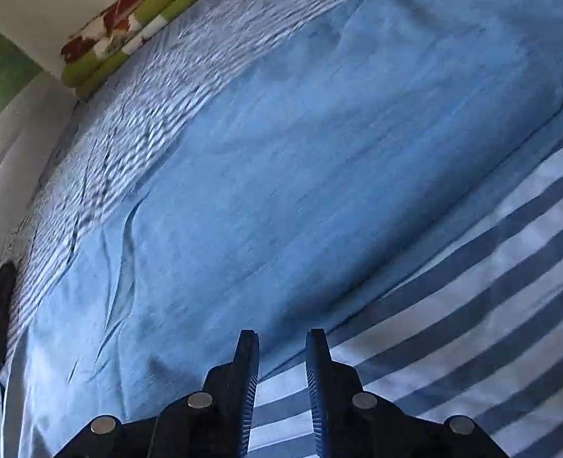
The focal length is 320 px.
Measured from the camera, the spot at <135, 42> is 103.9 cm away.
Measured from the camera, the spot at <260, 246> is 17.0 cm away.
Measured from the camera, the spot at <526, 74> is 12.3 cm away.
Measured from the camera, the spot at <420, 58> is 16.6 cm away.
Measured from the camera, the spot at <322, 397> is 7.5 cm away.
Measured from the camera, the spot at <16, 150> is 89.4 cm away.
